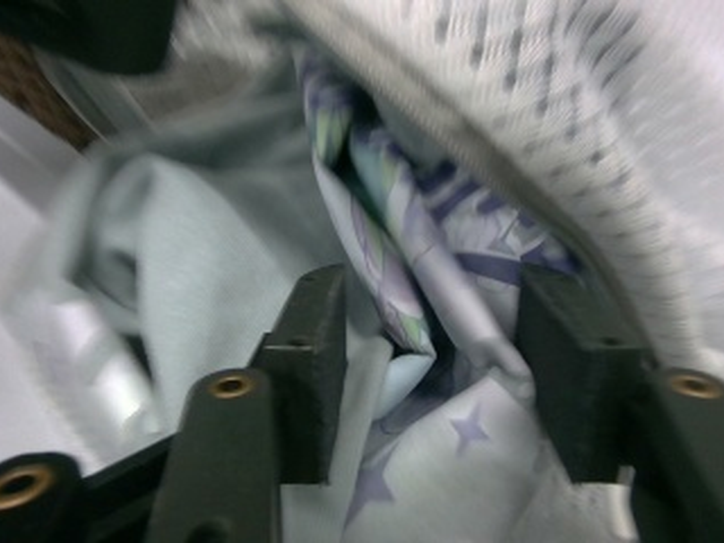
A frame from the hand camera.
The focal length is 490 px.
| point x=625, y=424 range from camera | 0.07 m |
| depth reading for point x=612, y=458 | 0.07 m |
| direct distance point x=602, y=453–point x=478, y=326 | 0.03 m |
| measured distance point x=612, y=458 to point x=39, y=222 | 0.22 m |
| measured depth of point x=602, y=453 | 0.07 m |
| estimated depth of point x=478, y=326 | 0.09 m |
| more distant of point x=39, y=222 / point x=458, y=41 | Point x=39, y=222 |
